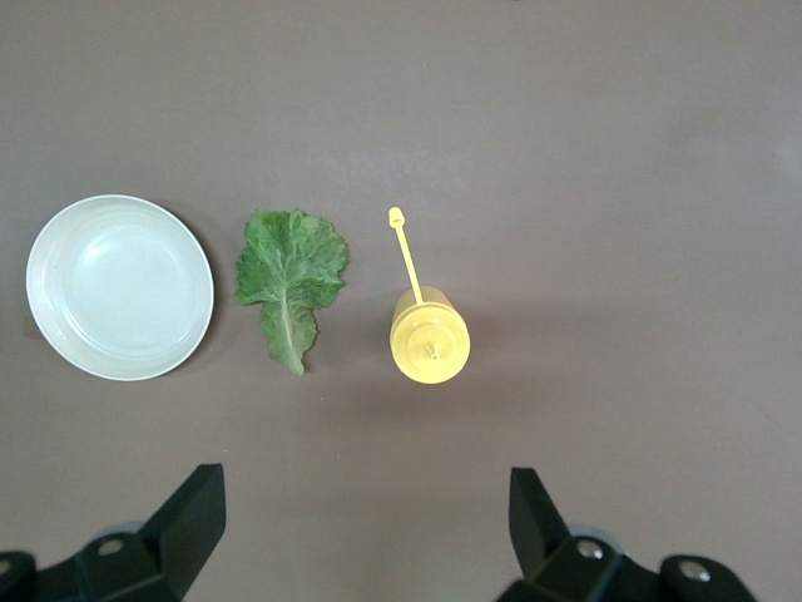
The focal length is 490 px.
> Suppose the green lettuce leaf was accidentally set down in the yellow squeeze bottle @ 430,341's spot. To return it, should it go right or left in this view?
Left
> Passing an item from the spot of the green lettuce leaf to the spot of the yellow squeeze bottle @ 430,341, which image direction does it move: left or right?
Right
